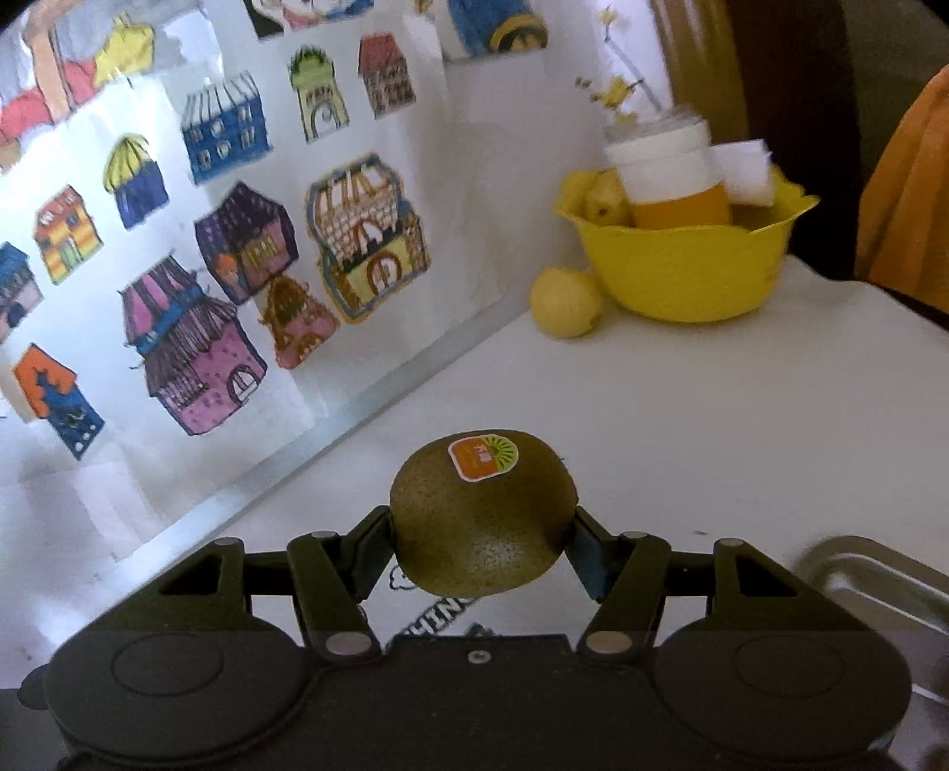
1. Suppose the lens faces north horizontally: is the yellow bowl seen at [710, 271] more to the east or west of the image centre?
east
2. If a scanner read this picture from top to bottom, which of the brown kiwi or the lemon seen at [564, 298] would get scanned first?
the lemon
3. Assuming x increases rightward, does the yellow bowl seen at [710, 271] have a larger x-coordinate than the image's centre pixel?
yes
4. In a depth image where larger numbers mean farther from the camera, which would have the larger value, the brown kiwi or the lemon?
the lemon
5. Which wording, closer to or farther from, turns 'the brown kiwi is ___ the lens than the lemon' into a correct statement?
closer to
